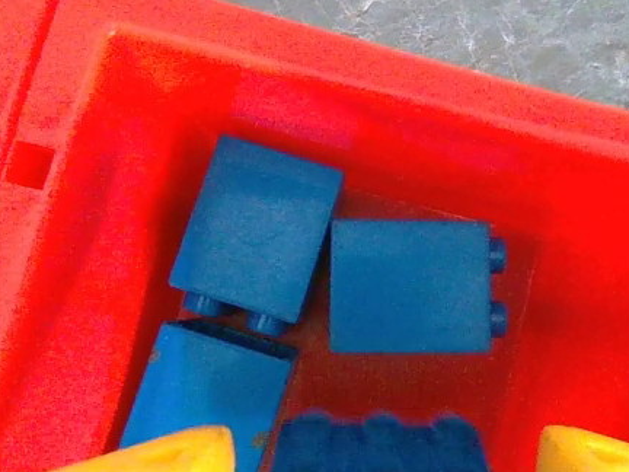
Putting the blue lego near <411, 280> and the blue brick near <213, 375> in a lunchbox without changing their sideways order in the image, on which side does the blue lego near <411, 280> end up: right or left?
right
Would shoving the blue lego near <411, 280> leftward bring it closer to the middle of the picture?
yes
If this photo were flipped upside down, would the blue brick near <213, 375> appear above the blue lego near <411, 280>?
yes
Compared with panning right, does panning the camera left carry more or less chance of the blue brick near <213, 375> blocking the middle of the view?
more
